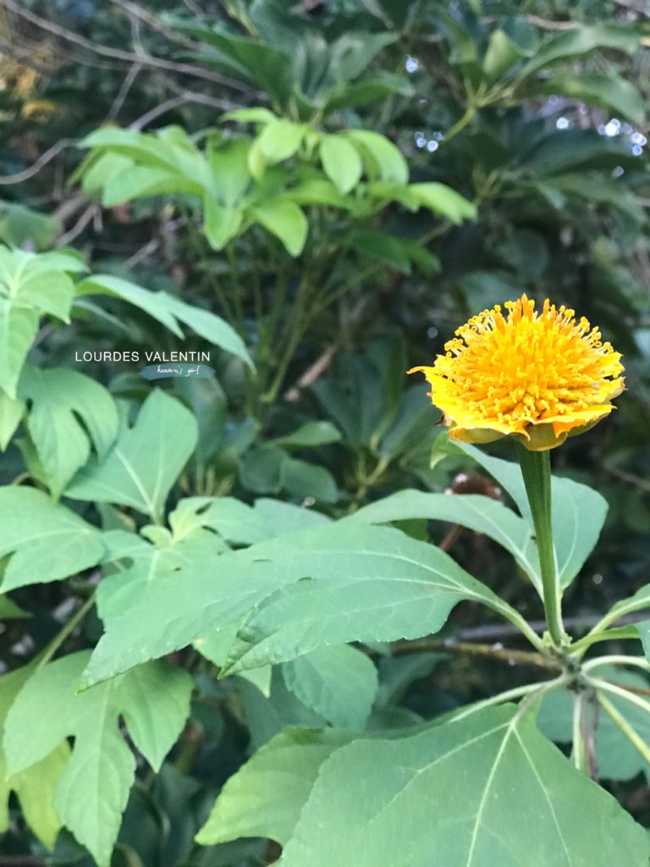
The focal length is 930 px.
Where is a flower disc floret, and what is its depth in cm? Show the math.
Pixel: (525, 376)
Edge pixels: (408, 371), (621, 367)
Size in the image = sqrt((621 - 408)^2 + (371 - 367)^2) = 213 px
Physical size ≈ 4.2 cm
Depth = focal length * physical size / size in the image = 930 * 4.2 / 213 = 18.3 cm
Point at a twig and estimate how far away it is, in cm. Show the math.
Pixel: (477, 652)
Edge pixels: (396, 642), (559, 662)
Size in the image = sqrt((559 - 396)^2 + (662 - 642)^2) = 164 px
Physical size ≈ 4.4 cm
Depth = focal length * physical size / size in the image = 930 * 4.4 / 164 = 25.0 cm
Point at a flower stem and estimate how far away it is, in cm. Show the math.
Pixel: (544, 536)
Edge pixels: (532, 453), (558, 648)
Size in the image = sqrt((558 - 532)^2 + (648 - 453)^2) = 197 px
Physical size ≈ 4.0 cm
Depth = focal length * physical size / size in the image = 930 * 4.0 / 197 = 18.9 cm
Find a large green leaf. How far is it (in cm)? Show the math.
Pixel: (289, 604)
Edge pixels: (106, 627), (470, 576)
Size in the image = sqrt((470 - 106)^2 + (627 - 576)^2) = 368 px
Physical size ≈ 7.1 cm
Depth = focal length * physical size / size in the image = 930 * 7.1 / 368 = 17.9 cm
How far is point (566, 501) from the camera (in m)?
0.245
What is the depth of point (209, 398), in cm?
32.2
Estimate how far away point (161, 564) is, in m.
0.216
